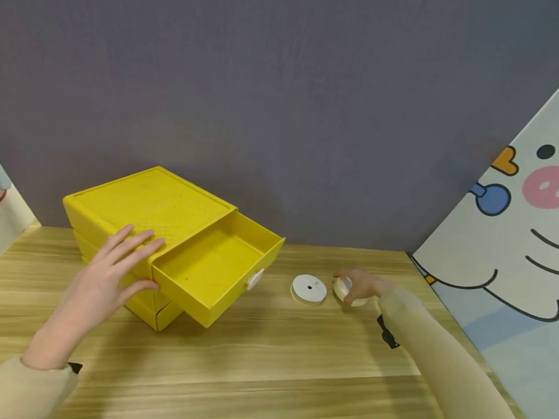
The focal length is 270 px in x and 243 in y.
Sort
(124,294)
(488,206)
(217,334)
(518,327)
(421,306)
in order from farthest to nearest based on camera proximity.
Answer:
1. (488,206)
2. (518,327)
3. (217,334)
4. (421,306)
5. (124,294)

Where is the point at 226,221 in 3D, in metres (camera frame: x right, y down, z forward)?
(-0.105, 0.026, 0.529)

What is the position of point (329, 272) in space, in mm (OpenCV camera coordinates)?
(127, 179, 700)

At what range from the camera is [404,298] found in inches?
17.09

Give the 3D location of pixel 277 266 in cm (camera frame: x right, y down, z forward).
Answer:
(-0.5, 16.1, 68.5)

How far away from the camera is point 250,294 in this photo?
0.589m

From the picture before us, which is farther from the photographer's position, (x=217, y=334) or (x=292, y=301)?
(x=292, y=301)

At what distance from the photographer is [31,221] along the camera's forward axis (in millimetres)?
594

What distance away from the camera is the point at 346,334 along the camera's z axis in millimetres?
559

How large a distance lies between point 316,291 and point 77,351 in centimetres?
45.3

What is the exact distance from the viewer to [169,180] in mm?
497

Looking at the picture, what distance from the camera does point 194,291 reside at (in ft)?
1.306

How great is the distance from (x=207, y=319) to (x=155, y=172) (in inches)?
12.93

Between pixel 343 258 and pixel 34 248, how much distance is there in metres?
0.738

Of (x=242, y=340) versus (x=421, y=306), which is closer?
(x=421, y=306)

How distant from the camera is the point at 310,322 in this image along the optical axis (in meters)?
0.566

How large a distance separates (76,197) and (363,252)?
0.702 meters

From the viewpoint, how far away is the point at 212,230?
1.650 ft

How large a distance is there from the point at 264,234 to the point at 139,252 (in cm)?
20.4

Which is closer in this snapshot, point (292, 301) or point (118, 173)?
point (118, 173)

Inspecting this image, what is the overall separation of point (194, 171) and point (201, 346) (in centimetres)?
36.1

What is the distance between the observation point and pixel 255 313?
554 millimetres

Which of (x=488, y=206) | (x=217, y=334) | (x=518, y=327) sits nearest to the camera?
(x=217, y=334)
